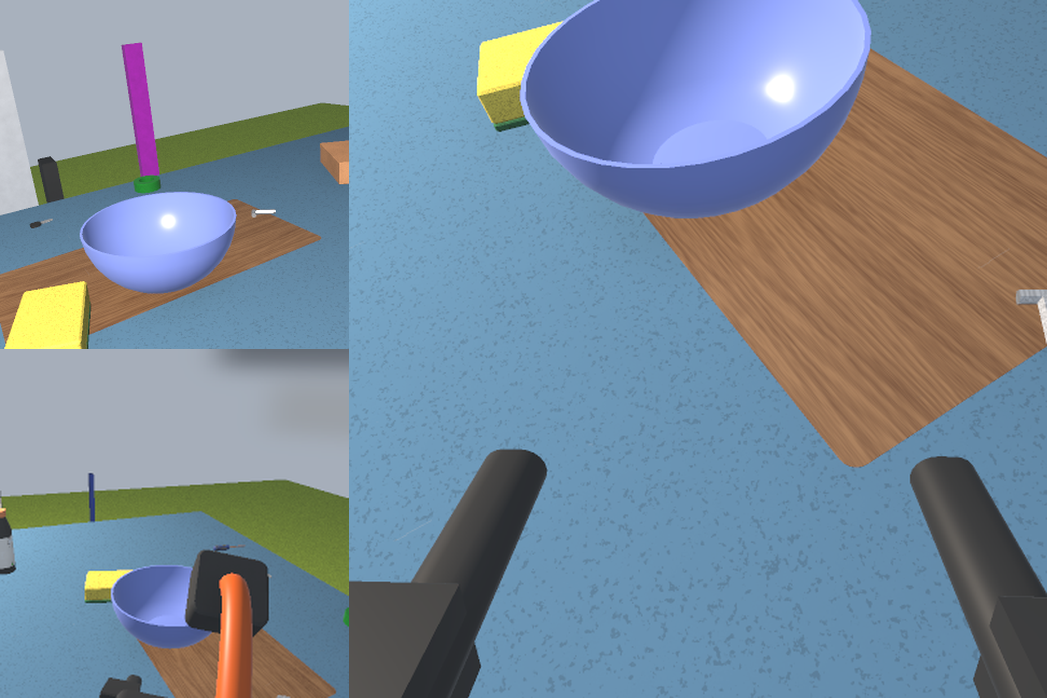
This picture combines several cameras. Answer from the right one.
hmm, the bowl... left of my hand or right? left
How far to go forward till I'm level with the bowl, in millimeters? approx. 342 mm
how far is the bowl off the gripper line vertically in the hand cam
(Unit: millimeters) up by 48 mm
